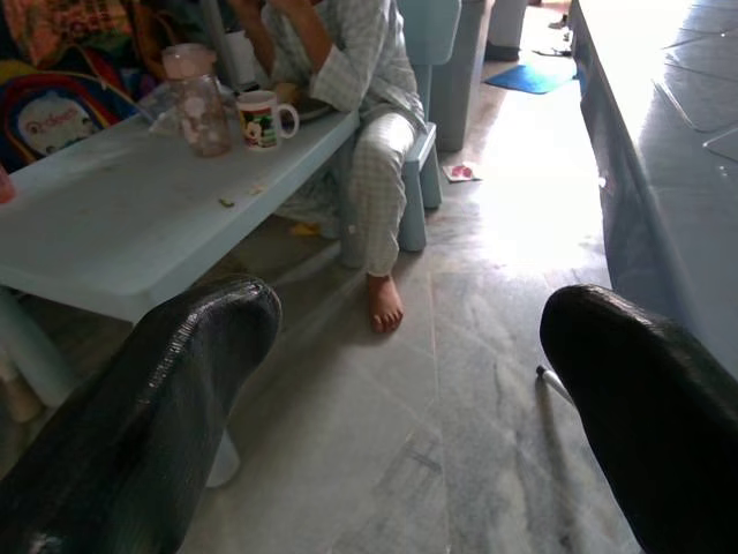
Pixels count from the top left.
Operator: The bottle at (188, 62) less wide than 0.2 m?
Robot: Yep
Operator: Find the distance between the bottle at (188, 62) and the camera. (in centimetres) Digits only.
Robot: 82.0
